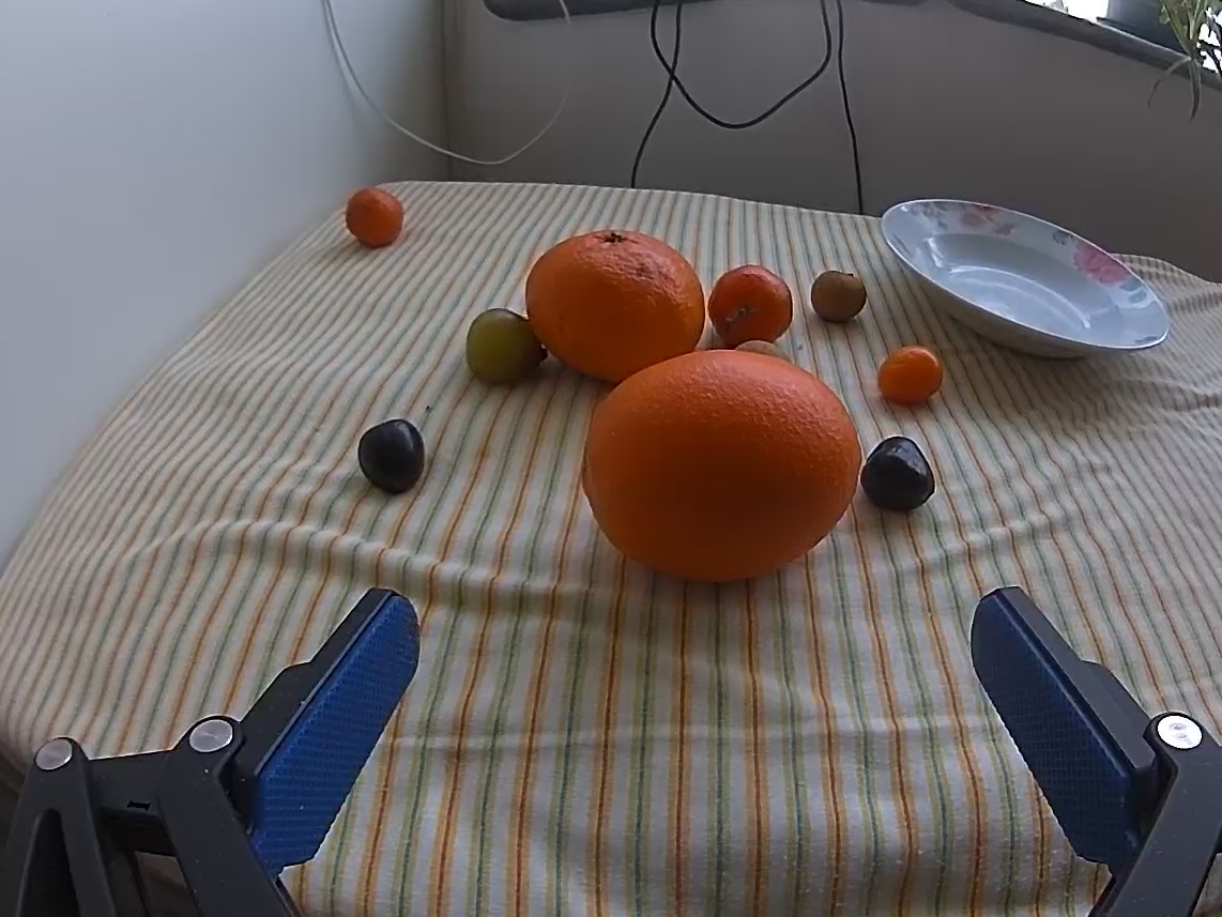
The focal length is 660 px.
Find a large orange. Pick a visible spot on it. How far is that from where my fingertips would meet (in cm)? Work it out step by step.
Where the fingertips would meet: at (696, 574), depth ≈ 13.1 cm
Large orange: at (718, 460), depth ≈ 15.7 cm
Ahead = object depth - fingertip depth = 15.7 - 13.1 = 2.6 cm
Right of the fingertips ≈ 0.5 cm
Down from the fingertips ≈ -2.1 cm
Distance = √(ahead² + right² + down²) = √(2.6² + 0.5² + (-2.1)²) = 3.4 cm
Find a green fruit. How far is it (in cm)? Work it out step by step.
Location: (504, 350)
Opposite edges: (481, 314), (518, 380)
Size in the image = √((518 - 481)² + (380 - 314)²) = 76 px
Actual size ≈ 3.1 cm
Depth = focal length × actual size / size in the image = 660 × 3.1 / 76 = 26.9 cm
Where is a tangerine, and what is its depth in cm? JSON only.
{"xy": [748, 302], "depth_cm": 27.9}
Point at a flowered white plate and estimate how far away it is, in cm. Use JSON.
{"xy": [1016, 277], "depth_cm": 37.1}
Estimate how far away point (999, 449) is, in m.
0.244
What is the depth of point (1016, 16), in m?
0.497
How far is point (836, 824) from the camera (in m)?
0.129
